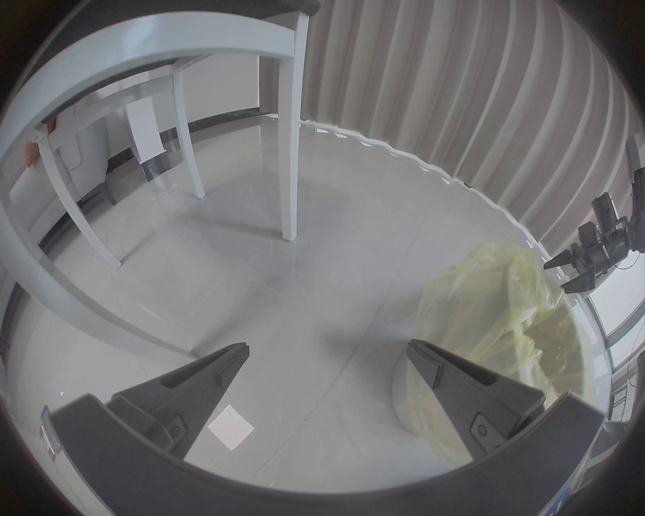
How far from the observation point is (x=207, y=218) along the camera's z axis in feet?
1.440

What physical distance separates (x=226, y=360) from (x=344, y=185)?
65.4 cm

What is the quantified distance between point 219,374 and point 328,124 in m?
1.621

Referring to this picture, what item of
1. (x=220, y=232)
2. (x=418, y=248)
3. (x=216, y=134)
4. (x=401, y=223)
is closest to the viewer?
(x=220, y=232)

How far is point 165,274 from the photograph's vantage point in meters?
0.317

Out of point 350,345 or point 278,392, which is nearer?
point 278,392

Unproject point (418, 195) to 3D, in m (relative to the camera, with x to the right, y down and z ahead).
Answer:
(0.416, -0.277, 0.672)

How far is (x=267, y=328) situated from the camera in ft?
0.956

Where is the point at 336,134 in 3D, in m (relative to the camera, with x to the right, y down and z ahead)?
(0.102, -0.917, 1.111)

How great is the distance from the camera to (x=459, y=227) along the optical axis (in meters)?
0.578

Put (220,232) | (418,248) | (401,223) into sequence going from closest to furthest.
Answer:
(220,232), (418,248), (401,223)

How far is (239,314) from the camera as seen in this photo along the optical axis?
0.979 feet

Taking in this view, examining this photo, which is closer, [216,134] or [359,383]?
[359,383]

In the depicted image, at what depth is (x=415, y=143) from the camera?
37.55 inches

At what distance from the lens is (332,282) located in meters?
0.367

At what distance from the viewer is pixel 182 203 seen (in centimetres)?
46.7

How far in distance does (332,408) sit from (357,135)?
1.496 m

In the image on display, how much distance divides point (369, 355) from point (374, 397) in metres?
0.074

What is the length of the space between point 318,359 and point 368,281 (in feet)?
0.644

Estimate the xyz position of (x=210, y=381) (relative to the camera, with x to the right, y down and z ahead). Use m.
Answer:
(-0.049, 0.054, 0.058)

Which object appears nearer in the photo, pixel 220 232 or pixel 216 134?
pixel 220 232

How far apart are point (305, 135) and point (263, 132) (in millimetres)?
297

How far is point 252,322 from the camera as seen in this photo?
29.4 cm
